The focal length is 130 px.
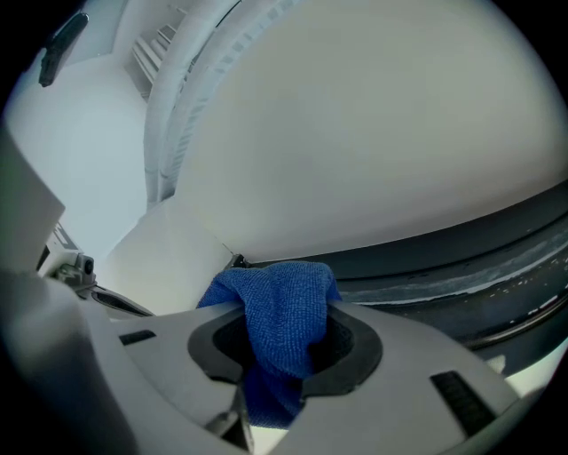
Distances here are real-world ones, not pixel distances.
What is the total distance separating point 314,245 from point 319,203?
8.8cm

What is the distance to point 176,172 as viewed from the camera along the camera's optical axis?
0.745 ft

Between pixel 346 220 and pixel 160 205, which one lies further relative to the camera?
pixel 160 205

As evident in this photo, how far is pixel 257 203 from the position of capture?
0.695 feet

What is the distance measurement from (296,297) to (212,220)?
0.303m

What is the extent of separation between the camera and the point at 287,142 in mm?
131

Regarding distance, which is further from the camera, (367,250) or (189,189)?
(189,189)

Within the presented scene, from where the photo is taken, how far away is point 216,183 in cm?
21.2

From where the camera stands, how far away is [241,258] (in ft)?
1.260

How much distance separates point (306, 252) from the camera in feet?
0.828

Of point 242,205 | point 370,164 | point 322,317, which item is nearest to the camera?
point 322,317

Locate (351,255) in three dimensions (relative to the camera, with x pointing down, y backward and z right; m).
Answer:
(0.042, -0.191, 0.104)

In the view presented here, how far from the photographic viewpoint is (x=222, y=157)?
171 mm

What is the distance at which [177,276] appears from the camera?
0.280 m

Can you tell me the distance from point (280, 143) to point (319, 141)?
0.043 m

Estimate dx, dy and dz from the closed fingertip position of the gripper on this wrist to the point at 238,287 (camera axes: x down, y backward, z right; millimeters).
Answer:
(-13, 23, -24)

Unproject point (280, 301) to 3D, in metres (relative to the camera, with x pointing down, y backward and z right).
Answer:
(0.045, -0.076, -0.002)

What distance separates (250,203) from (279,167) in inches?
3.33

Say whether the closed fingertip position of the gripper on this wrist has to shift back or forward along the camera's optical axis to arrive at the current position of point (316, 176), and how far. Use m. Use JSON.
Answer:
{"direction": "forward", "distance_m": 0.041}

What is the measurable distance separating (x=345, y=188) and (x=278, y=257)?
0.697 ft

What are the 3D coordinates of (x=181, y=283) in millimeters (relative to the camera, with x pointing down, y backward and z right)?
(144, -282, -265)

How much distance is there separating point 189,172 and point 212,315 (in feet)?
0.848

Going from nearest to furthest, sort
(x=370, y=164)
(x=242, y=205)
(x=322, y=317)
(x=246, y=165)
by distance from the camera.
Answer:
(x=322, y=317) < (x=370, y=164) < (x=246, y=165) < (x=242, y=205)

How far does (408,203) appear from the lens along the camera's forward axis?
121mm

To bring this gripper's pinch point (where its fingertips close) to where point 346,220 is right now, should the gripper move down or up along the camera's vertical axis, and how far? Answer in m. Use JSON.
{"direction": "up", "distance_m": 0.063}

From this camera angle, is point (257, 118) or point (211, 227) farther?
point (211, 227)

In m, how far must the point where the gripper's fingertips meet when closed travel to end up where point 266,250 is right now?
0.199
